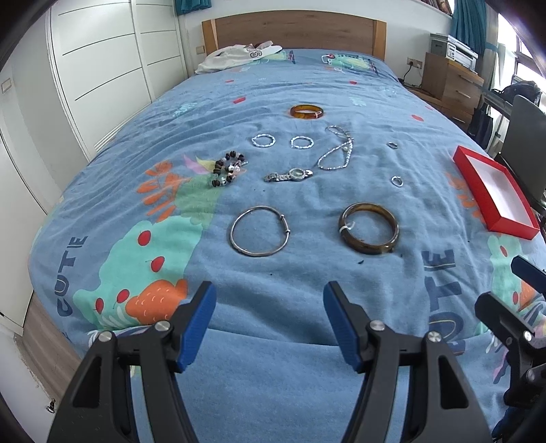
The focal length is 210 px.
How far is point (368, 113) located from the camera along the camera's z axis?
1.410ft

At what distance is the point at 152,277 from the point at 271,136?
303 millimetres

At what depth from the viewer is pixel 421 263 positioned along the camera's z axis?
19.3 centimetres

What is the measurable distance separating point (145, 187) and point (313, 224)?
0.918 ft

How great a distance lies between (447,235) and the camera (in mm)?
207

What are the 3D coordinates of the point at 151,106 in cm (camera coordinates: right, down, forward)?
(-52.9, -54.9, 70.2)

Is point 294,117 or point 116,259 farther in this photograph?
point 294,117

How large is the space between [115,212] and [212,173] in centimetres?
18.4

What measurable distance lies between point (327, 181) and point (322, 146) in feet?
0.302

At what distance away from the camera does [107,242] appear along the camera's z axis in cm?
24.6

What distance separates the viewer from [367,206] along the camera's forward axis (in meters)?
0.245

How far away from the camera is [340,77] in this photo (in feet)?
2.424

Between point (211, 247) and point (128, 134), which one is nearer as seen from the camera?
point (211, 247)

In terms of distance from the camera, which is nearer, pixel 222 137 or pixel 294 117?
pixel 222 137

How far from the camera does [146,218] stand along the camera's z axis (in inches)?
10.52

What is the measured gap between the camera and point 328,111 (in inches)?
16.80

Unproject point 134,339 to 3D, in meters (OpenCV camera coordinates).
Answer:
(-0.056, 0.046, 0.064)

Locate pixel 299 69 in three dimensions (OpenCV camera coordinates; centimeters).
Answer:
(15.2, -85.4, 86.9)

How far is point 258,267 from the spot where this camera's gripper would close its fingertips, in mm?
81

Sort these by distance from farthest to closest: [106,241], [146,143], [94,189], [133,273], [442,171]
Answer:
[146,143]
[94,189]
[442,171]
[106,241]
[133,273]

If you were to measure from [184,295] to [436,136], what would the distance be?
0.637 m

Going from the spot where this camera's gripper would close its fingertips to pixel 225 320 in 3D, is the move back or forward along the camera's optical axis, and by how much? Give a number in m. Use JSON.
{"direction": "forward", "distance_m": 0.046}

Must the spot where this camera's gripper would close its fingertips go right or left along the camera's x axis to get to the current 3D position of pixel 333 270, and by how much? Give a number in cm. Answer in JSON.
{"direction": "right", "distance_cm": 6.3}

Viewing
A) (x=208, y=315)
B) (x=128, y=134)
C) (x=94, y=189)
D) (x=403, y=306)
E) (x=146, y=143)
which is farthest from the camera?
(x=128, y=134)

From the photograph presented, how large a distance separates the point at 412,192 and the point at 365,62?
1367mm

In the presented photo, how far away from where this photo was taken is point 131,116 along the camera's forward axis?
985 mm

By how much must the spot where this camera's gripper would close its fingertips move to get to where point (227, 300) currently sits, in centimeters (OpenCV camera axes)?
(-4.1, 3.2, 5.9)
